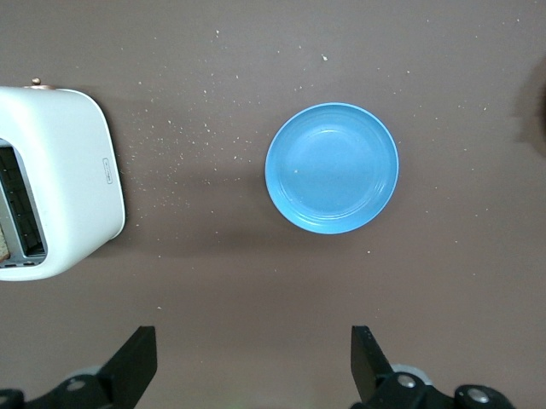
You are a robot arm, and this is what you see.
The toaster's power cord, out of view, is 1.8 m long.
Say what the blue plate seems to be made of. Probably smooth plastic
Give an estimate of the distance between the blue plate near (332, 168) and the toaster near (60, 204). They're about 361 millimetres apart.
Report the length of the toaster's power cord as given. The power cord is 1.8 m long.
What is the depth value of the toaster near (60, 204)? About 375 millimetres from the camera.
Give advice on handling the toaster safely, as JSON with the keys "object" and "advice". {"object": "toaster", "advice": "Treat it as possibly hot, hold it by the outer sides and keep the gripper out of the slots."}
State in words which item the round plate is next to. The round plate is next to the white toaster.
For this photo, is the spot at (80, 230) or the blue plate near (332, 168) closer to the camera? The spot at (80, 230) sits closer.
